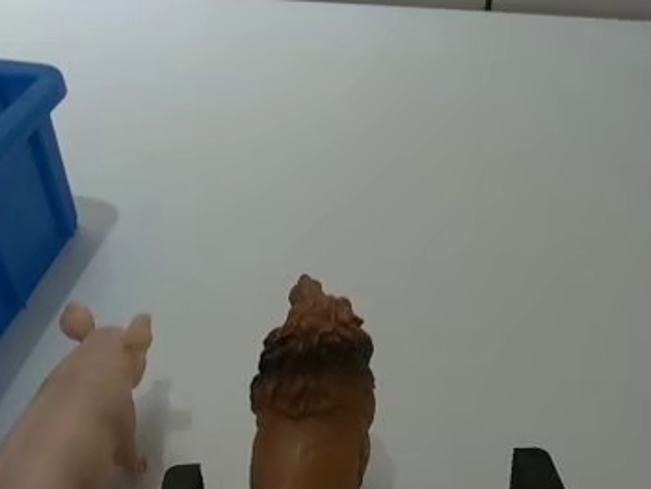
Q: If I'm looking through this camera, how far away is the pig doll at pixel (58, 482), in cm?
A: That's 18.3 centimeters.
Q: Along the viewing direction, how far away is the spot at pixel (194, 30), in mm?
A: I'd say 504 millimeters.
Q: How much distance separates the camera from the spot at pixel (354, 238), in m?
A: 0.335 meters.
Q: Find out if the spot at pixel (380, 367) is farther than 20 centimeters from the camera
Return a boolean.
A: true
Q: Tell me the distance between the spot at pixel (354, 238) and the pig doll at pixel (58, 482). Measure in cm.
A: Roughly 18.4 centimeters in a straight line.
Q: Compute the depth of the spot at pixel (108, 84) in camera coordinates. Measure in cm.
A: It's about 45.1 centimeters away.
